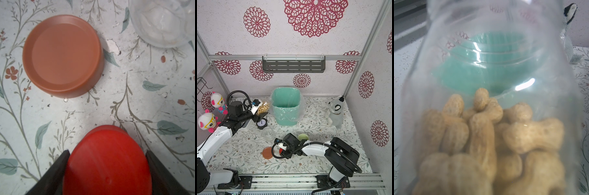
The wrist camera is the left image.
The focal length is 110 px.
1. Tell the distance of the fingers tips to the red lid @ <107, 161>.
Around 1.7cm to the red lid @ <107, 161>.
